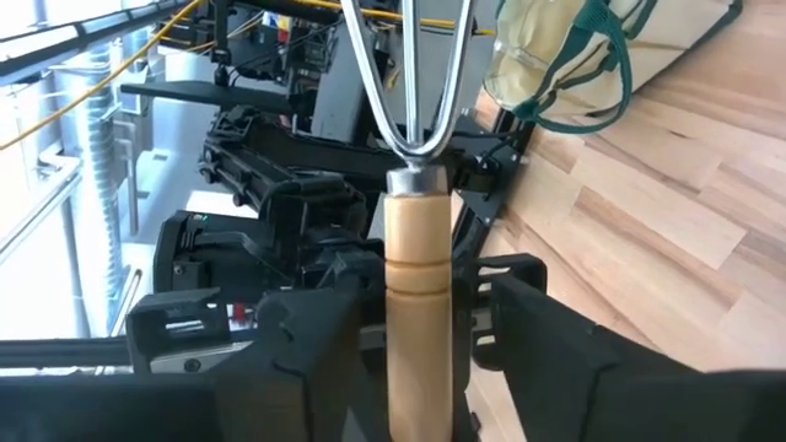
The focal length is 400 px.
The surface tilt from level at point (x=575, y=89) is 83°.
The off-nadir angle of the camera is 68°.
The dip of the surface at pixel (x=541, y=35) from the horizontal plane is 64°.
